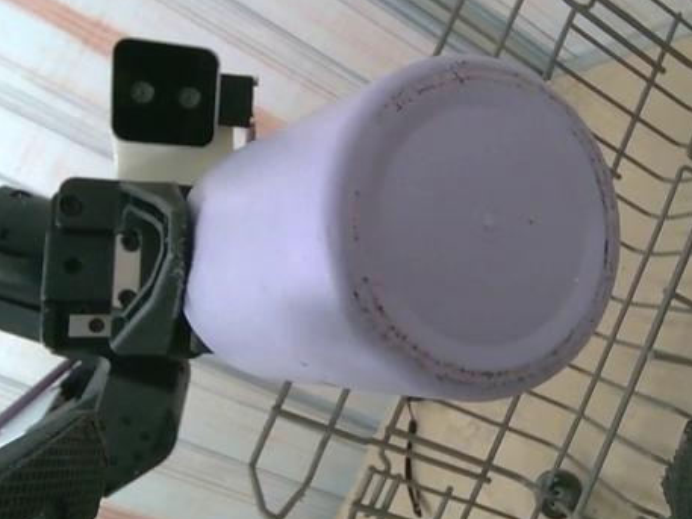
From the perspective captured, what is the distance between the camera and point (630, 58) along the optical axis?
61.8cm

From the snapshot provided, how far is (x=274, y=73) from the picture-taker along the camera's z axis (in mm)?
753

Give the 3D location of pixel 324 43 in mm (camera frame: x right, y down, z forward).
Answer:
(-27, -279, 763)

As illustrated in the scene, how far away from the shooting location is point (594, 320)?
0.347ft

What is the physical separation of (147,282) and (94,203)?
0.04 metres

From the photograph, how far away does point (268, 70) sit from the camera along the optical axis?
0.75 m

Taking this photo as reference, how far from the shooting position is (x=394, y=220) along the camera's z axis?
3.71 inches

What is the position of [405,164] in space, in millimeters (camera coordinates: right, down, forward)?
(10, -15, 96)

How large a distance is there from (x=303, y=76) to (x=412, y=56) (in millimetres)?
151

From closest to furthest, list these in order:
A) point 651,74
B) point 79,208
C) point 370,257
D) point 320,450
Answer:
point 370,257 → point 79,208 → point 320,450 → point 651,74

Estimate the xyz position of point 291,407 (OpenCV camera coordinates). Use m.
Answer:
(-0.072, 0.198, 0.806)

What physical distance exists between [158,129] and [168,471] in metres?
0.64

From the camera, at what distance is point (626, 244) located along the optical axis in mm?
461

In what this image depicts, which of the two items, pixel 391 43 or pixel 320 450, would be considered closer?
pixel 320 450

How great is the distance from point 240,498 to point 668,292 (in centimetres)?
63.7

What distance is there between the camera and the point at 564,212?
105 mm

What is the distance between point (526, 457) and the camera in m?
0.50

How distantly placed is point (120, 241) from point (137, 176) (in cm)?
3.8

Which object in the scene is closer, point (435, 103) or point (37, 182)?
point (435, 103)

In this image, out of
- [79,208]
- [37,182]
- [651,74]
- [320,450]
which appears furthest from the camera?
[37,182]

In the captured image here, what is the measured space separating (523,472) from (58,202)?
41.5cm

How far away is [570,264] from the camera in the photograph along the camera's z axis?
0.10 meters

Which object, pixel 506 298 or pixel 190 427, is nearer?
pixel 506 298
